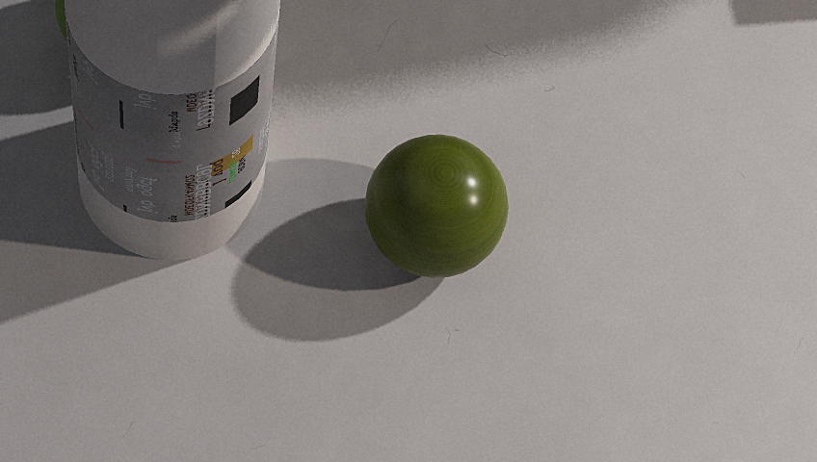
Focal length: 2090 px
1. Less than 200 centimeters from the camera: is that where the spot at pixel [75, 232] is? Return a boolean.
true
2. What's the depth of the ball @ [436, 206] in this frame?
93.6 centimeters
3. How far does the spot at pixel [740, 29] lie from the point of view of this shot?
107.1 centimeters
